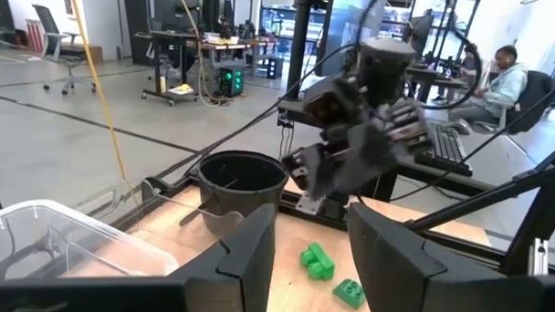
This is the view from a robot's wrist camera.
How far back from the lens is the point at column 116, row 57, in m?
~5.617 m
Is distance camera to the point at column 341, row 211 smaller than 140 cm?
Yes
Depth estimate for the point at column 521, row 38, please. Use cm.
~442.5 cm
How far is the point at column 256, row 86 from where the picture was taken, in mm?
~5366 mm
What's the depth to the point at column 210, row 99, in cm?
~446.9 cm
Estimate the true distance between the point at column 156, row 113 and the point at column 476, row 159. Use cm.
~351.4 cm
